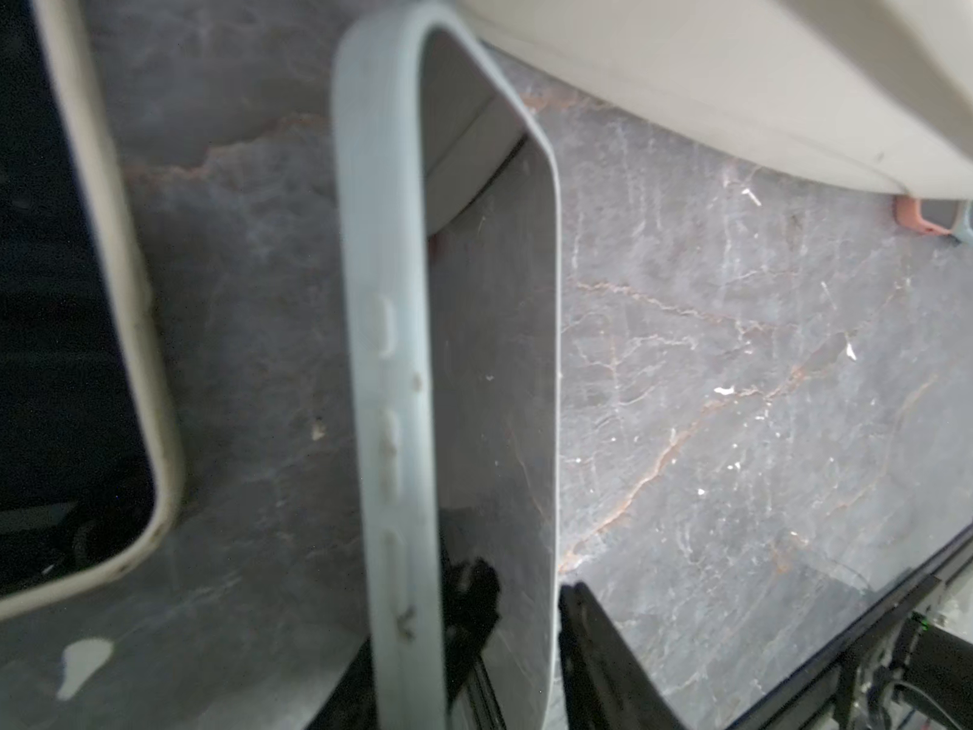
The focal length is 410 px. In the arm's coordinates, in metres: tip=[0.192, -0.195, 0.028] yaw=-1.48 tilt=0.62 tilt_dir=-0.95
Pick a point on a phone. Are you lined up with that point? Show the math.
Phone: at (47, 465)
Spot straight below the gripper: (451, 552)
Gap right in the image ~ -0.071 m
Gap up in the image ~ 0.043 m
Image right, in the arm's axes = (cos(yaw), sin(yaw)) = (cos(-1.48), sin(-1.48)) = (0.091, -0.996)
Image up, in the arm's axes = (-sin(yaw), cos(yaw)) = (0.996, 0.091)
Move = gap right * image right + gap up * image up = -0.071 * (0.091, -0.996) + 0.043 * (0.996, 0.091) = (0.036, 0.075) m
Target = tip + move = (0.192, -0.195) + (0.036, 0.075) = (0.228, -0.120) m
Length of the move = sqrt(0.036**2 + 0.075**2) = 0.083 m
Lined up (within 0.02 m)? 0.083 >= 0.02, so no
